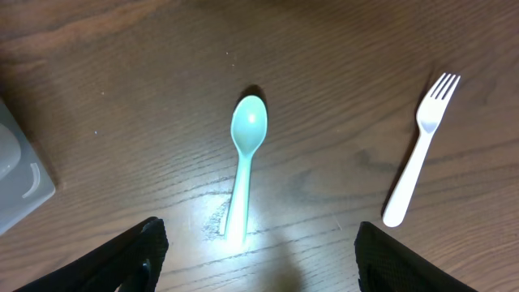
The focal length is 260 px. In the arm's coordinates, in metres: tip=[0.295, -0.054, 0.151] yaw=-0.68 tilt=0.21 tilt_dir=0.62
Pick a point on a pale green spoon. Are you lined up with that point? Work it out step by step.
Pale green spoon: at (249, 116)
Going straight down, the gripper lands at: (248, 146)
Gap right in the image: about 0.001 m
Gap up in the image: about 0.028 m
Image right, in the arm's axes = (cos(yaw), sin(yaw)) = (cos(-0.68), sin(-0.68)) = (0.778, -0.629)
Image up, in the arm's axes = (-sin(yaw), cos(yaw)) = (0.629, 0.778)
Move = gap right * image right + gap up * image up = 0.001 * (0.778, -0.629) + 0.028 * (0.629, 0.778) = (0.018, 0.021) m
New position = tip + move = (0.295, -0.054) + (0.018, 0.021) = (0.313, -0.033) m
Length of the move = sqrt(0.018^2 + 0.021^2) = 0.028 m
Lined up (within 0.02 m)? 0.028 >= 0.02, so no
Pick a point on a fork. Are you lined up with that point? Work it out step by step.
Fork: at (433, 105)
Going straight down, the gripper lands at: (248, 146)
Gap right in the image: about 0.172 m
Gap up in the image: about 0.037 m
Image right, in the arm's axes = (cos(yaw), sin(yaw)) = (cos(-0.68), sin(-0.68)) = (0.778, -0.629)
Image up, in the arm's axes = (-sin(yaw), cos(yaw)) = (0.629, 0.778)
Move = gap right * image right + gap up * image up = 0.172 * (0.778, -0.629) + 0.037 * (0.629, 0.778) = (0.157, -0.079) m
New position = tip + move = (0.295, -0.054) + (0.157, -0.079) = (0.452, -0.133) m
Length of the move = sqrt(0.157^2 + (-0.079)^2) = 0.176 m
Lined up (within 0.02 m)? 0.176 >= 0.02, so no
